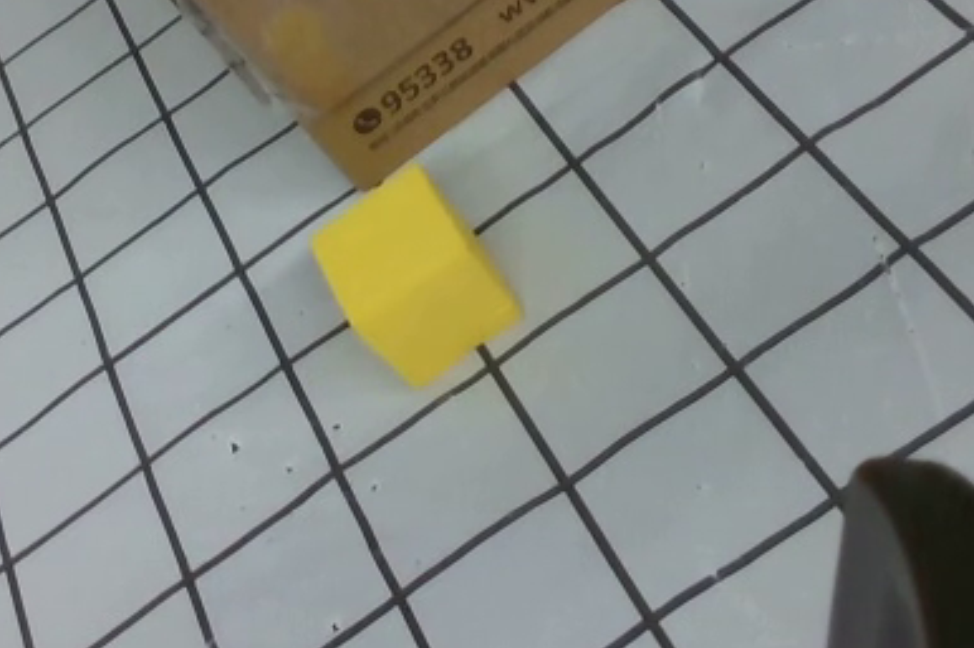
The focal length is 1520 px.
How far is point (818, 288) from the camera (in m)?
0.363
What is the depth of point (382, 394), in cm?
40.4
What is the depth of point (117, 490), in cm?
42.8
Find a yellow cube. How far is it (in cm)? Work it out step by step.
Position in the image: (415, 283)
Endpoints: (359, 203), (462, 352)
Size in the image = √((462 − 359)² + (352 − 203)²) = 181 px
Real size ≈ 4.7 cm
Distance from the camera = focal length × real size ÷ size in the image = 1520 × 4.7 ÷ 181 = 39.5 cm
